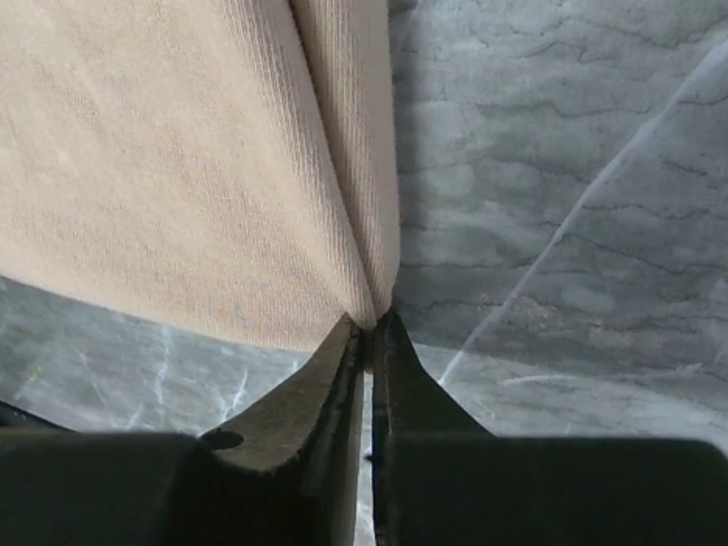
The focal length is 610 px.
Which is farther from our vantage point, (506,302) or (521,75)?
(506,302)

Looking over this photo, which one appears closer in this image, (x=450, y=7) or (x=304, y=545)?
(x=304, y=545)

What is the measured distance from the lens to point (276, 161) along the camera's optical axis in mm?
109

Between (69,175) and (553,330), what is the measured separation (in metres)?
0.11

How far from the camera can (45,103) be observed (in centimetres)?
12.9

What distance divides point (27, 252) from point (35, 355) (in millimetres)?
128

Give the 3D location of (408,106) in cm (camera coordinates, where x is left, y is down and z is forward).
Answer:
(-0.8, -2.9, 10.5)

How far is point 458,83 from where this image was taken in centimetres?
9.7

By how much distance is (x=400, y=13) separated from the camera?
0.09 metres

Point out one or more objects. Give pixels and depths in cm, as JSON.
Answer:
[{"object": "tan cloth", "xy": [117, 114], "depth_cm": 12.2}]

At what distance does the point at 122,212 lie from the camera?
0.14 metres

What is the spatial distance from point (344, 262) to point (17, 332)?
20.7cm

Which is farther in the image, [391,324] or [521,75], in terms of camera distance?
[391,324]

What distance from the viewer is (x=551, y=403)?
0.485 feet

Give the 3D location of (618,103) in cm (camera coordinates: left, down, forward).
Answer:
(-3.8, -2.5, 8.8)

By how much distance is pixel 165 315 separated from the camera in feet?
0.55

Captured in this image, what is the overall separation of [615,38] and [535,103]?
0.02 metres

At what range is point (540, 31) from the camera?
0.282 feet
